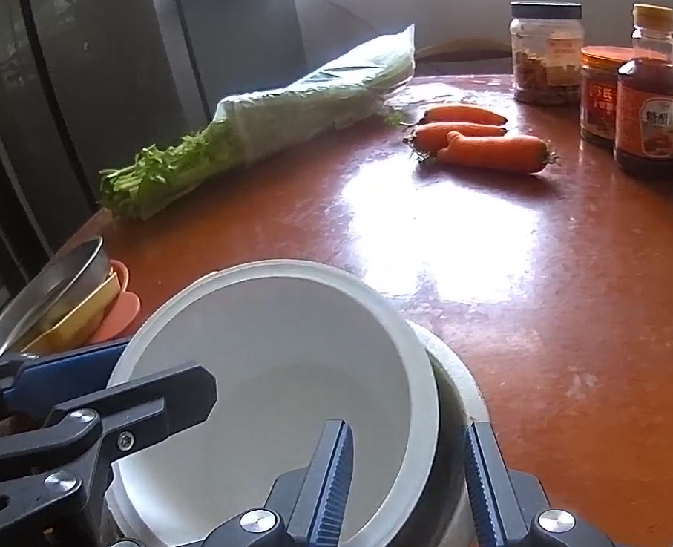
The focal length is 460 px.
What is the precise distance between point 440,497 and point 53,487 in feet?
0.313

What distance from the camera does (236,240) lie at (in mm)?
373

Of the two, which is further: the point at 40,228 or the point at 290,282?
the point at 40,228

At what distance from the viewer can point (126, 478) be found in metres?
0.121

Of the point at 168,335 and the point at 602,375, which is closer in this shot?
the point at 168,335

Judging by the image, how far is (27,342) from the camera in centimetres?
21.7

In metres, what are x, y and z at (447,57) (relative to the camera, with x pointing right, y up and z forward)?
(0.312, 0.664, 1.257)

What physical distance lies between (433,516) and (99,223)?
20.51 inches

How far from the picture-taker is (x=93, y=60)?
93.8 centimetres

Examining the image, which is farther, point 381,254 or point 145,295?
point 145,295

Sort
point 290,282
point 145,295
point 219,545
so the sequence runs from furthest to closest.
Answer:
1. point 145,295
2. point 290,282
3. point 219,545

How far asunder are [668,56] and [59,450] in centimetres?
43.4

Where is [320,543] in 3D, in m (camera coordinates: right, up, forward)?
(-0.005, -0.051, 0.076)

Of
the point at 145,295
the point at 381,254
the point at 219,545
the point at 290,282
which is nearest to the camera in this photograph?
the point at 219,545

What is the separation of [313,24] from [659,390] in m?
1.502

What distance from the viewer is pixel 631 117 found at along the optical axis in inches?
12.12

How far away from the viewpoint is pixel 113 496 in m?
0.115

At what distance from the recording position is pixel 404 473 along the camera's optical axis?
0.104m

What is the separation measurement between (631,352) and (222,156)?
16.52 inches

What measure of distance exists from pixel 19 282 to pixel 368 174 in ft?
5.452

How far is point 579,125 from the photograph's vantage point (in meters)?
0.448

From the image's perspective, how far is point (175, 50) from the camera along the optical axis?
0.891 metres

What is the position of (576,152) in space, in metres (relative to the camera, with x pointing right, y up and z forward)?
(0.226, 0.123, 0.389)
